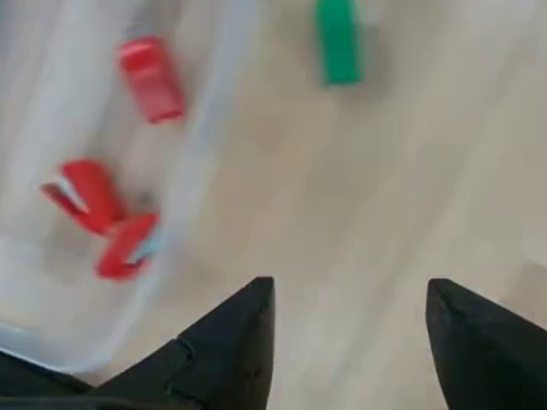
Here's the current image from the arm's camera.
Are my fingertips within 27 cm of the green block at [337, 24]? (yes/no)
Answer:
yes
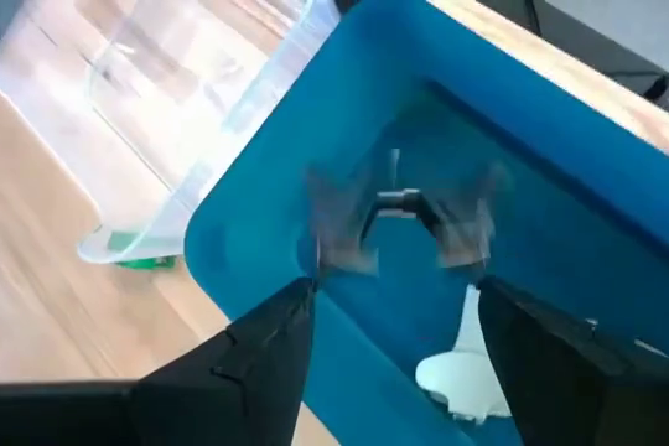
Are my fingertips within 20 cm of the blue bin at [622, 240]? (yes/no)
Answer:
yes
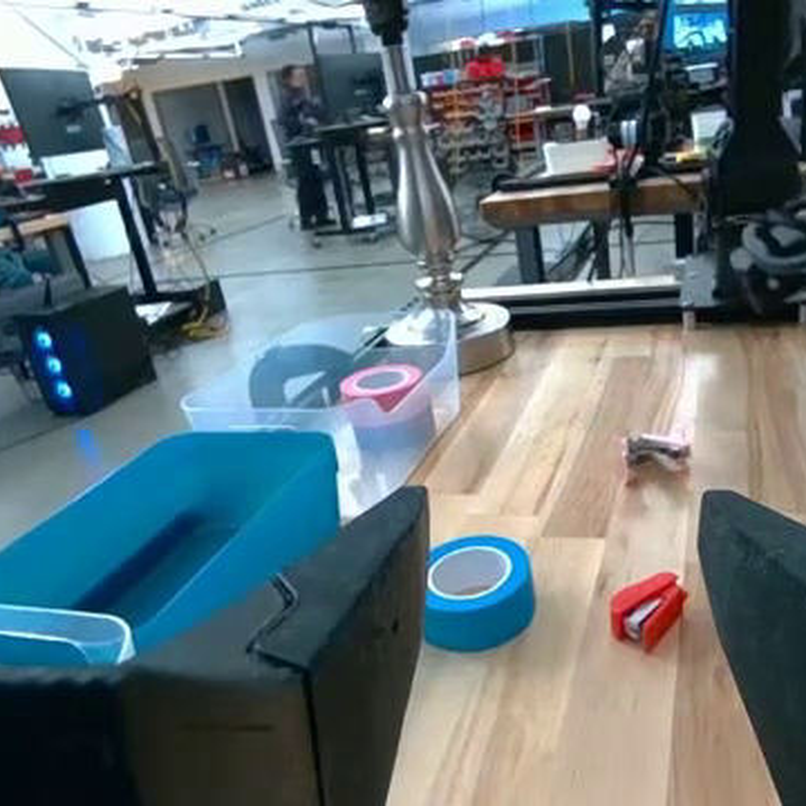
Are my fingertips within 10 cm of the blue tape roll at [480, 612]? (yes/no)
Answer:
no
